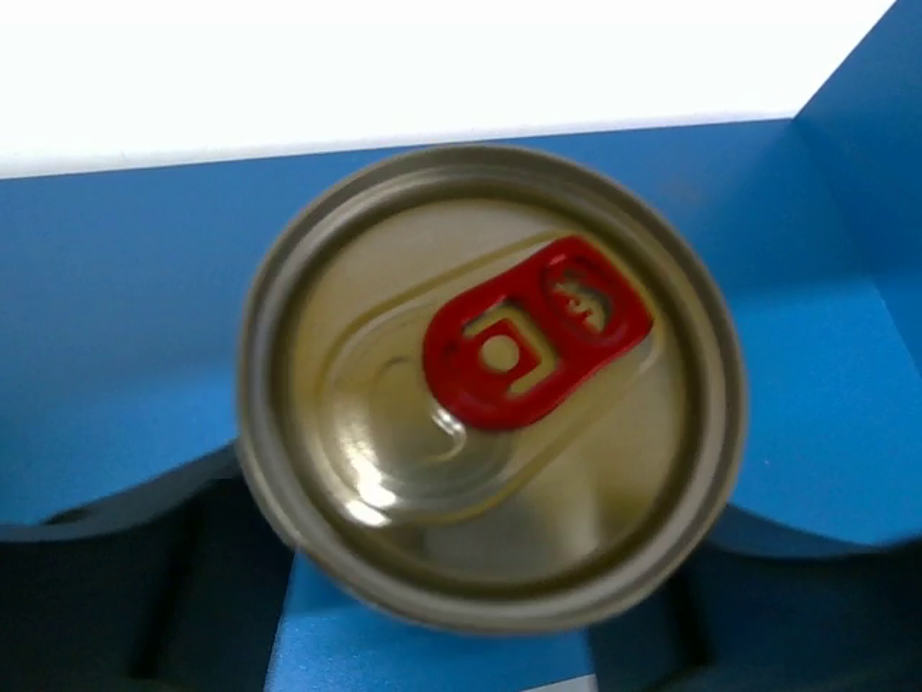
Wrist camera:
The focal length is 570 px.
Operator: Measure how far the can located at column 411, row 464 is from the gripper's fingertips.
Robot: Roughly 3.3 in
